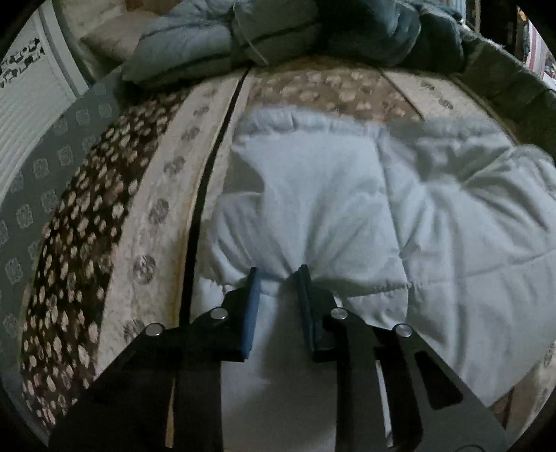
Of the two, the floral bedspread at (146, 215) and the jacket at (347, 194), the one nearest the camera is the jacket.
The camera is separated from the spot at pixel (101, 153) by 0.53 metres.
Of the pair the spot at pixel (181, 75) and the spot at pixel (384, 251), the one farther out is the spot at pixel (181, 75).
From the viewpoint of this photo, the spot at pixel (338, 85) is 0.45 metres away.
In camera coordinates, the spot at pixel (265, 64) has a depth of 0.61 metres.
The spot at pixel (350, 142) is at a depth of 0.18 metres.
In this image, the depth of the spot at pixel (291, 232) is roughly 0.13 metres.
